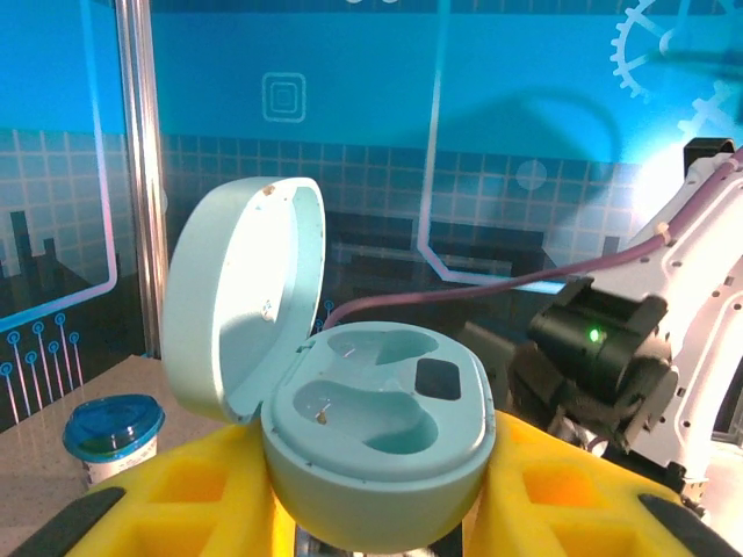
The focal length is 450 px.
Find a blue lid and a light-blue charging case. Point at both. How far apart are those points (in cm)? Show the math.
Blue lid: pixel (107, 428), depth ≈ 47.5 cm
Light-blue charging case: pixel (375, 412), depth ≈ 6.9 cm
Gap in the image plane ≈ 31.4 cm
Depth gap = 47.5 − 6.9 = 40.6 cm
Total distance = √(gap in the image plane² + depth gap²) = √(31.4² + 40.6²) = 51.3 cm
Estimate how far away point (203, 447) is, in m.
0.07
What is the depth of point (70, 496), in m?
0.52
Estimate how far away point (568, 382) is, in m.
0.25
